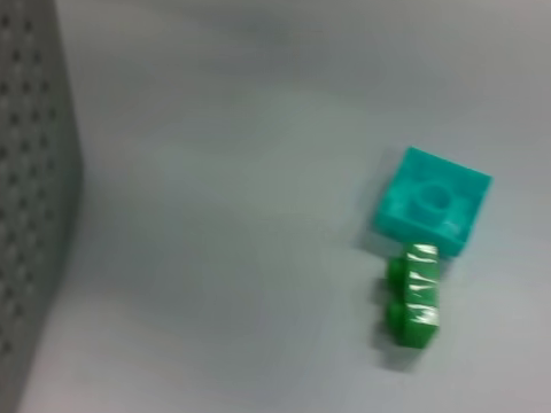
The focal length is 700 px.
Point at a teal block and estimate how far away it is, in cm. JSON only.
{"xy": [433, 197], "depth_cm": 24.5}
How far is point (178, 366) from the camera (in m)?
0.22
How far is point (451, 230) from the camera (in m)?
0.24
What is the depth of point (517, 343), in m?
0.23
